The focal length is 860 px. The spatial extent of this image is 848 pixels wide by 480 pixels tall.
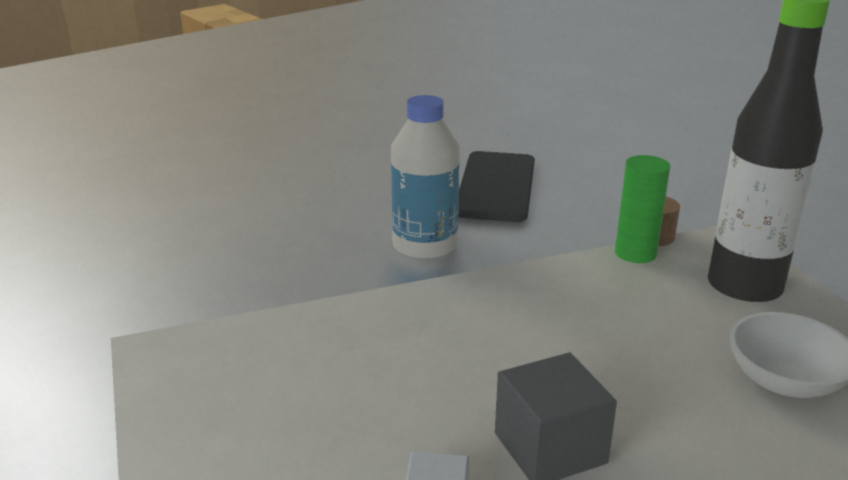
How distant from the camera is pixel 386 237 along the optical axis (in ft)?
2.53

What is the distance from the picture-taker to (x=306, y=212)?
81.3cm

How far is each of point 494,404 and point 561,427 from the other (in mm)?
88

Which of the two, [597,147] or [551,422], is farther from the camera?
[597,147]

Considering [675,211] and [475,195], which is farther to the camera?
[475,195]

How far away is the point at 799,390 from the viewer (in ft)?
1.81

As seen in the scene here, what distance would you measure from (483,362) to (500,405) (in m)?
0.09

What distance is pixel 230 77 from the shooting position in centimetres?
116.2

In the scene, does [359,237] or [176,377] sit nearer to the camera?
[176,377]

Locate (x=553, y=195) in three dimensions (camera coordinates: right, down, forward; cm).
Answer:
(12.8, -4.4, 84.6)

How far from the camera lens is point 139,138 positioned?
973mm

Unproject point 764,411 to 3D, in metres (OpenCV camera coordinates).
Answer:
(0.224, 0.113, 0.563)

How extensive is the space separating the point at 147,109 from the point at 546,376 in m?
0.72

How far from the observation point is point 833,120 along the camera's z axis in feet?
3.36

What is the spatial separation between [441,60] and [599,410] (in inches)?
32.33

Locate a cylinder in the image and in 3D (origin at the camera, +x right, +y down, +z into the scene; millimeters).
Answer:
(642,208), at (180, -26, 704)

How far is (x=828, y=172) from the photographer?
89.4 cm

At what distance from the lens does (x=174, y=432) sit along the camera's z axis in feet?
1.79

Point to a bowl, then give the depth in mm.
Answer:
(791, 354), 609 mm
